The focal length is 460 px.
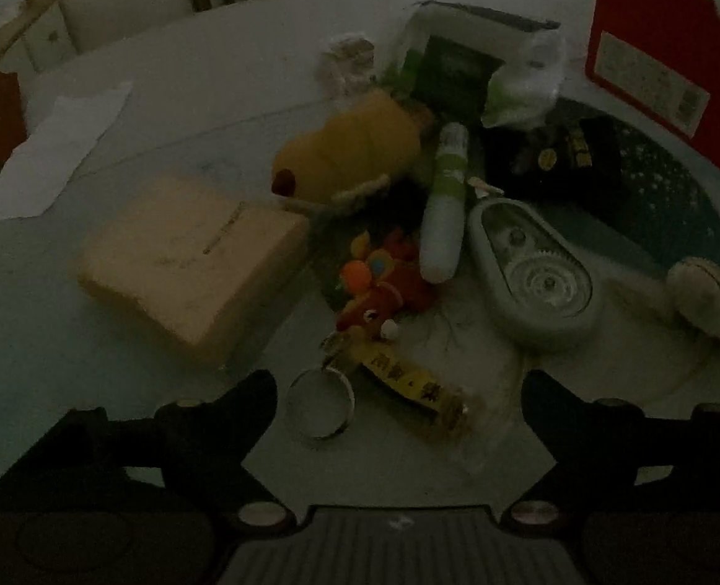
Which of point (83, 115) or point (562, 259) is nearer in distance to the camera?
point (562, 259)

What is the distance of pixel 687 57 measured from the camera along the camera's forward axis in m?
0.222

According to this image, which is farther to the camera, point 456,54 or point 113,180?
point 113,180

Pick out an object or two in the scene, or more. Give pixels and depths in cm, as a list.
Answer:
- yellow plush toy [349, 151]: 20.7 cm
- grey oval tape dispenser [535, 275]: 18.8 cm

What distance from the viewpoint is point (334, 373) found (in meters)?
0.182

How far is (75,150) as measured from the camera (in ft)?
1.013

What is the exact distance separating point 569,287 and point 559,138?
0.088 meters

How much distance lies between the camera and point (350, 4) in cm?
43.4

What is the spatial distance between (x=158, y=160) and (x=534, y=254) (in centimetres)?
24.2

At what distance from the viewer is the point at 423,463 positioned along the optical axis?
0.160 meters

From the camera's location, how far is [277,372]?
0.187 meters

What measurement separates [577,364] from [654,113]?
0.225 m

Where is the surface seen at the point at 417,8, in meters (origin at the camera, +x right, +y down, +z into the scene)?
(0.028, -0.150, 0.212)

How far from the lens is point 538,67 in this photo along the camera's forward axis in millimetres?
226

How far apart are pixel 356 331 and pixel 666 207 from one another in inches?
7.57

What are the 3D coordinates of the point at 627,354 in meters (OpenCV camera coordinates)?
(0.114, 0.028, 0.174)

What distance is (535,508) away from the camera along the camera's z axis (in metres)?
0.062

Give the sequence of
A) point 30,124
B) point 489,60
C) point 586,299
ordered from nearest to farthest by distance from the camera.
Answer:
point 586,299
point 489,60
point 30,124
